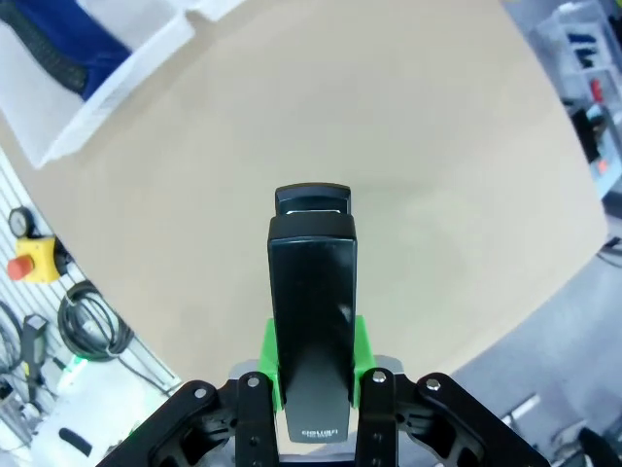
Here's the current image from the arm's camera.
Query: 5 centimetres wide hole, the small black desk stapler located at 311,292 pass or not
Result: yes
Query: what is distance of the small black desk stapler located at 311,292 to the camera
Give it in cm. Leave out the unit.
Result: 10.5
